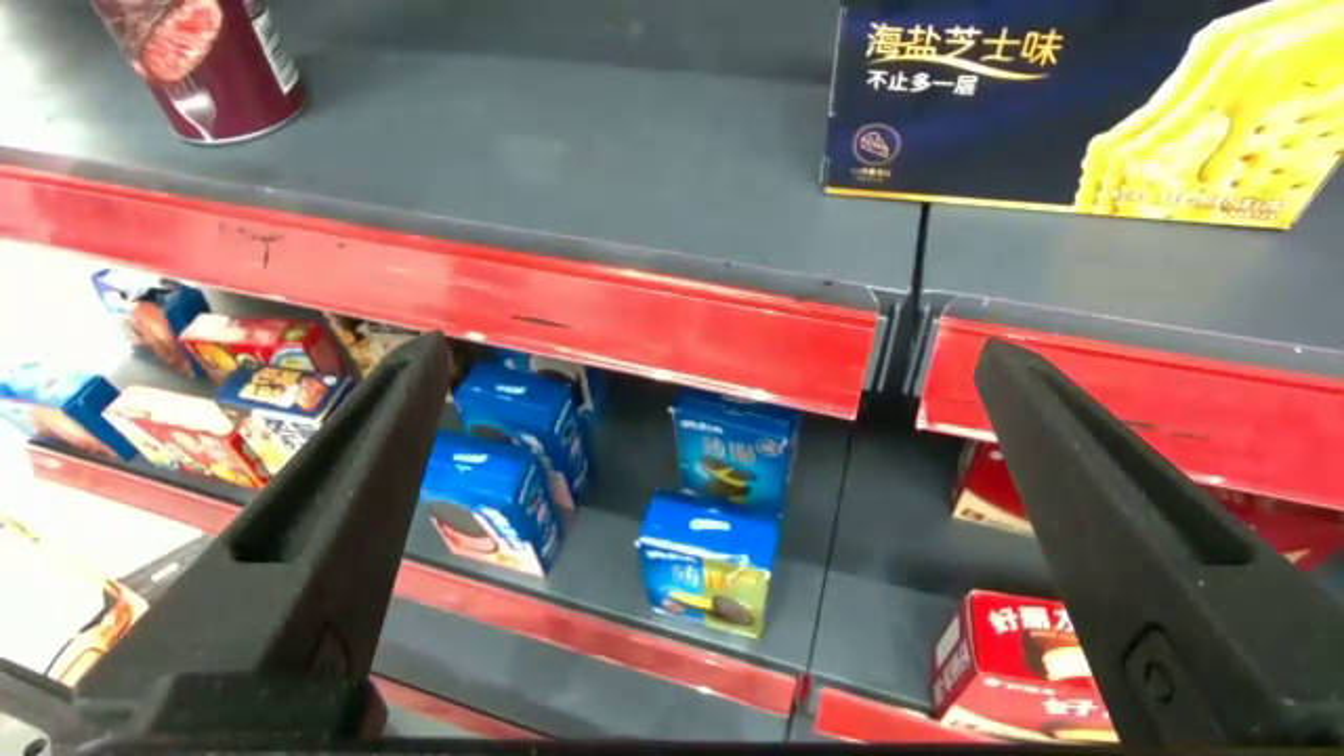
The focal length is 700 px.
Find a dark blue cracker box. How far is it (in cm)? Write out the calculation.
Location: (706, 544)
Edges: (638, 546), (770, 579)
Apparent size = √((770 - 638)² + (579 - 546)²) = 136 px
Real size ≈ 9.6 cm
Distance from the camera = focal length × real size / apparent size = 700 × 9.6 / 136 = 49.4 cm
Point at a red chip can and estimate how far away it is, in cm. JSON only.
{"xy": [202, 51], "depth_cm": 30.5}
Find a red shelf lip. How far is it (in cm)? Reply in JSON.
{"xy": [679, 662], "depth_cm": 58.4}
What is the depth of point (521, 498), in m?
0.53
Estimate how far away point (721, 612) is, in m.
0.54
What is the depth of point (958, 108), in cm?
24.6
